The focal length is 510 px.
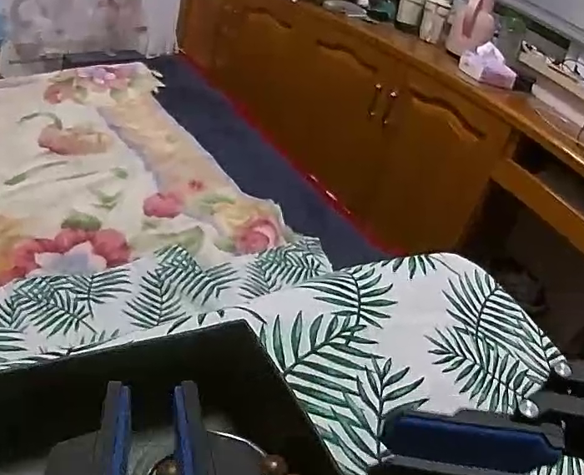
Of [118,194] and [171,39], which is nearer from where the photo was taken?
[118,194]

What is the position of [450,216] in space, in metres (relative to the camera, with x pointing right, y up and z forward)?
(0.442, 0.060, 1.377)

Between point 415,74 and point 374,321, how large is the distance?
3.883ft

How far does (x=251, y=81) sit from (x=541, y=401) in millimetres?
1836

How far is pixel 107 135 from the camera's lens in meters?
1.012

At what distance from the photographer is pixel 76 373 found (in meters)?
0.189

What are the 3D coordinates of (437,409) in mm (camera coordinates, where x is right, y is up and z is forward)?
(97, -105, 306)

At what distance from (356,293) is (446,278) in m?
0.104

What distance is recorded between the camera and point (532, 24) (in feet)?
4.990

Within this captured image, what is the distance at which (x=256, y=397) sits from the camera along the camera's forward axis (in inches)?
9.06

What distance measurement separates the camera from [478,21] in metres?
1.412

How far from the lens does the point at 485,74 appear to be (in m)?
1.305

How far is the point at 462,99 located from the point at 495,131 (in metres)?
0.124

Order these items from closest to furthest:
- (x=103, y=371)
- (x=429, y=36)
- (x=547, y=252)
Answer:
(x=103, y=371), (x=547, y=252), (x=429, y=36)

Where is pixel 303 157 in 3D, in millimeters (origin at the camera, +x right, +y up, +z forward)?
(44, 272, 1751)

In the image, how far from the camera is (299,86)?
5.555 ft

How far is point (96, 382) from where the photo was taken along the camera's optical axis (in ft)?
0.650

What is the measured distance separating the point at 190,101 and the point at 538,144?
3.000ft

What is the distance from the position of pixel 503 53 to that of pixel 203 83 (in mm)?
949

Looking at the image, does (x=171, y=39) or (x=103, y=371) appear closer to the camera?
(x=103, y=371)

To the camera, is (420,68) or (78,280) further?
(420,68)

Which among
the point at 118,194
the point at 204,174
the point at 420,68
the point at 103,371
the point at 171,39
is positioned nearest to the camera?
the point at 103,371

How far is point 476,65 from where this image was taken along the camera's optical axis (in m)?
1.310
